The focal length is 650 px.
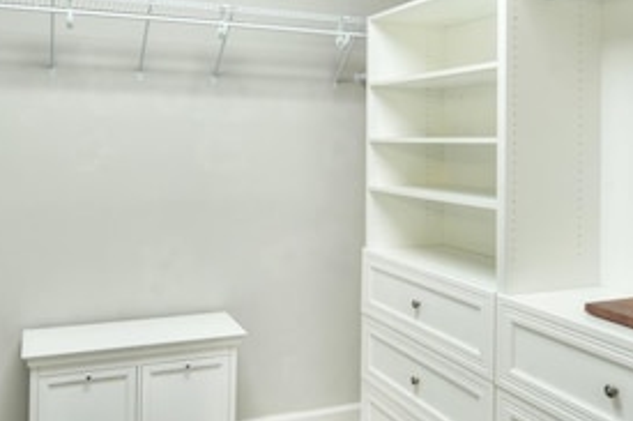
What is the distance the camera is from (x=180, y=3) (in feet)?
8.95

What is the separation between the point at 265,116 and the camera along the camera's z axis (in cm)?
297

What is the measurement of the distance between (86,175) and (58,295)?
1.67 feet

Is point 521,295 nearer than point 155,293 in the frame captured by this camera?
Yes

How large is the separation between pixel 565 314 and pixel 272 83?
169cm

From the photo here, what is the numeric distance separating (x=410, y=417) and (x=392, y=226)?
2.74 feet

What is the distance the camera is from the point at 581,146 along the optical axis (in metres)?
2.19

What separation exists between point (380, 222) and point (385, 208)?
66 mm

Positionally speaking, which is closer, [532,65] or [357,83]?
[532,65]

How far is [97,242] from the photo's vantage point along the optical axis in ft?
8.78

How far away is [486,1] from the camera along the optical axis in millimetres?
2425

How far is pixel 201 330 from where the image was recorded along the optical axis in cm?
263

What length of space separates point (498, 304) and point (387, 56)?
128 cm

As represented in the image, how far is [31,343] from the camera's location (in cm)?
240

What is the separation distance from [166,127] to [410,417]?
1.56 m

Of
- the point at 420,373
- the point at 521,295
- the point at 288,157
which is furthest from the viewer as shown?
the point at 288,157

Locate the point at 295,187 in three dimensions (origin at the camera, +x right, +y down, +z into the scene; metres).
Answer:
(-0.11, -0.10, 3.06)

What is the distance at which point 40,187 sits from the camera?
257cm

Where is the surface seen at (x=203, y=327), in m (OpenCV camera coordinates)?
(-0.48, 0.49, 2.66)

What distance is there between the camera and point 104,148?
2.67 metres

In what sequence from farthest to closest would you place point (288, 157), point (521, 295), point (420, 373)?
1. point (288, 157)
2. point (420, 373)
3. point (521, 295)

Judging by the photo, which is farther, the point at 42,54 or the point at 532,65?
the point at 42,54

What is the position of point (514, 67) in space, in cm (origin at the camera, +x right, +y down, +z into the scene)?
(60, -44, 206)
